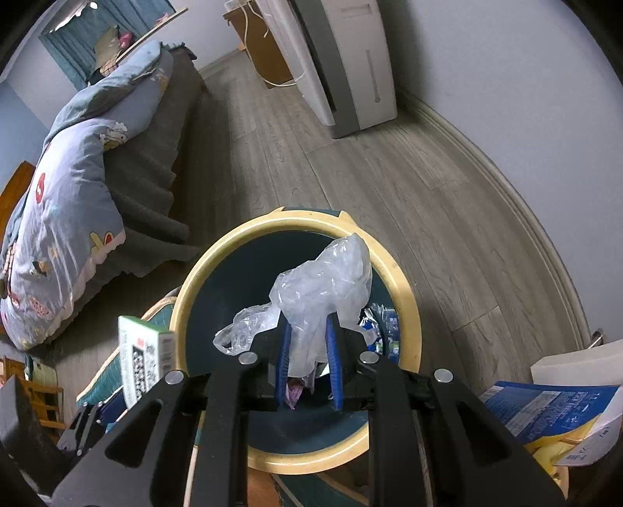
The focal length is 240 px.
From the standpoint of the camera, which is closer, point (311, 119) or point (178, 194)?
point (311, 119)

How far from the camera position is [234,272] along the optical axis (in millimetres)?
284

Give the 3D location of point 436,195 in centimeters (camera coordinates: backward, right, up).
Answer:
(-48.9, 29.8, 13.9)

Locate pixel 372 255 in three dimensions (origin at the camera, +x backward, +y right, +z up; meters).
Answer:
(-0.202, 0.055, 0.000)

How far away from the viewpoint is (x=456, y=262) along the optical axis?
1.365 ft

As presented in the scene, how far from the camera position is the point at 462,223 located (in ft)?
1.451

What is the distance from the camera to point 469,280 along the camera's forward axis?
39.4 centimetres

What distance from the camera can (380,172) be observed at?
22.29 inches

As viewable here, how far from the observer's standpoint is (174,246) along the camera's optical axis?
537 mm

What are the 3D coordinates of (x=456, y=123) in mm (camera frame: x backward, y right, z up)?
(-445, 368, 327)

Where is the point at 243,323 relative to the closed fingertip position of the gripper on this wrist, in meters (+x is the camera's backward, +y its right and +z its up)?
(-0.017, -0.043, -0.007)

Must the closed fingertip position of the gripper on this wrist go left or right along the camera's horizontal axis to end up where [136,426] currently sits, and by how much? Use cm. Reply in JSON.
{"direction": "left", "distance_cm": 4.7}

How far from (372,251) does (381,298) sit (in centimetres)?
4.6

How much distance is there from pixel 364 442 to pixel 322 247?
194 millimetres

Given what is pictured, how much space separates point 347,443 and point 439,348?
0.999ft

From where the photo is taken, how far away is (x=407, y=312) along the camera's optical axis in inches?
6.78

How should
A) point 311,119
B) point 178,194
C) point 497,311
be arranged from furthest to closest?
1. point 178,194
2. point 311,119
3. point 497,311

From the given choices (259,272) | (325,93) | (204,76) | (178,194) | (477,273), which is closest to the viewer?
(259,272)

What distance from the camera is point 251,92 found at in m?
1.065

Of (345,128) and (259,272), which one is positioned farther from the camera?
(345,128)

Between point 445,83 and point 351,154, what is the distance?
0.335 meters

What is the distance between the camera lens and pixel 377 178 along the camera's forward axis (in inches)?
22.10

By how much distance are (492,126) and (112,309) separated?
51.60 inches

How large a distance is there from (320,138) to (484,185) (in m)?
0.498

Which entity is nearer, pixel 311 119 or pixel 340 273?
pixel 340 273

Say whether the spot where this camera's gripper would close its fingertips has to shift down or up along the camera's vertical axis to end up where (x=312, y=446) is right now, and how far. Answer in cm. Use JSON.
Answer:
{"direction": "down", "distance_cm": 13.0}

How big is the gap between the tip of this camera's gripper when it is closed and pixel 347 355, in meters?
0.052
